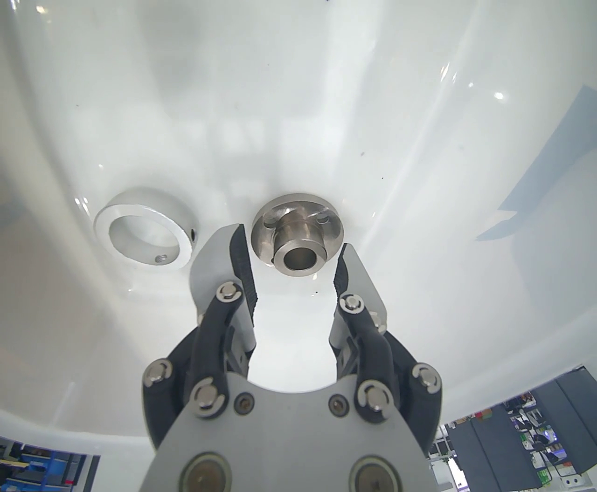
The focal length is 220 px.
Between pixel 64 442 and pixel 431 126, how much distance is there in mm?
248

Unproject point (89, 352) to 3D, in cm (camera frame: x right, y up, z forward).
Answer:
(-13.7, -7.1, 14.3)

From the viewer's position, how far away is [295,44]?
0.08m

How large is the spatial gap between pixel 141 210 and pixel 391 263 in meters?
0.17

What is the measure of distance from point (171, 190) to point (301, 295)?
0.12 meters

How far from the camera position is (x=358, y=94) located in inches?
3.69

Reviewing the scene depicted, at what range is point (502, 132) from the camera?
109 millimetres

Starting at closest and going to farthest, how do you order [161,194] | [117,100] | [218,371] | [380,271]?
[218,371], [117,100], [161,194], [380,271]

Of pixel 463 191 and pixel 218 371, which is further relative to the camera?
pixel 463 191

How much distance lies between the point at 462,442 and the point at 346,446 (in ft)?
16.26

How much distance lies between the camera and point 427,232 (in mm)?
153

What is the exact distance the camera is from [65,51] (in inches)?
2.87

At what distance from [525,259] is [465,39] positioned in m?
0.21

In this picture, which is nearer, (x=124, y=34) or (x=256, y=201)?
(x=124, y=34)

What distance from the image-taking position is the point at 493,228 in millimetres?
158

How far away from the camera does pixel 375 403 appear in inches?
2.25

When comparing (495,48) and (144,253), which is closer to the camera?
(495,48)

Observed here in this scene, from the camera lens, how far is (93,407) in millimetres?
119

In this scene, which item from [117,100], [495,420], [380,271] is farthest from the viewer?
[495,420]

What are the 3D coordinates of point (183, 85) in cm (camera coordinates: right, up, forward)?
(-4.3, 6.6, 8.6)

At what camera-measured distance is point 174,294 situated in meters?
0.17

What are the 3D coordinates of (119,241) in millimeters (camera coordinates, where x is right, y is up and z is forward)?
(-96, 4, 121)

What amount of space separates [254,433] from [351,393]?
28 millimetres
